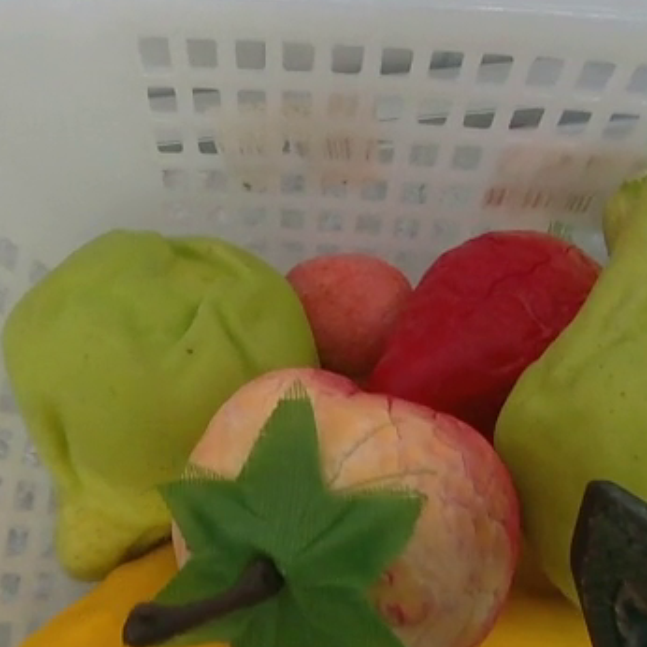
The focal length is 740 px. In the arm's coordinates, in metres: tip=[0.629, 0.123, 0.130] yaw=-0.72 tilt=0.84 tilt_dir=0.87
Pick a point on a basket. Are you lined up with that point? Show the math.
Basket: at (288, 96)
Going straight down, the gripper lands at: (277, 524)
Error right in the image ≈ 0.003 m
Error up in the image ≈ 0.094 m
Image right, in the arm's axes = (cos(yaw), sin(yaw)) = (cos(-0.72), sin(-0.72)) = (0.752, -0.659)
Image up, in the arm's axes = (-sin(yaw), cos(yaw)) = (0.659, 0.752)
Move = error right × image right + error up × image up = 0.003 × (0.752, -0.659) + 0.094 × (0.659, 0.752) = (0.064, 0.069) m
Target = tip + move = (0.629, 0.123) + (0.064, 0.069) = (0.693, 0.192) m
Distance to move = √(0.064² + 0.069²) = 0.094 m
Lined up (within 0.02 m)? 0.094 ≥ 0.02, so no
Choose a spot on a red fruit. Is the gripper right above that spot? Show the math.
Red fruit: at (502, 294)
Going straight down, the gripper lands at: (277, 524)
Error right in the image ≈ 0.050 m
Error up in the image ≈ 0.051 m
Image right, in the arm's axes = (cos(yaw), sin(yaw)) = (cos(-0.72), sin(-0.72)) = (0.752, -0.659)
Image up, in the arm's axes = (-sin(yaw), cos(yaw)) = (0.659, 0.752)
Move = error right × image right + error up × image up = 0.050 × (0.752, -0.659) + 0.051 × (0.659, 0.752) = (0.071, 0.005) m
Target = tip + move = (0.629, 0.123) + (0.071, 0.005) = (0.700, 0.128) m
Distance to move = √(0.071² + 0.005²) = 0.071 m
Lined up (within 0.02 m)? 0.071 ≥ 0.02, so no
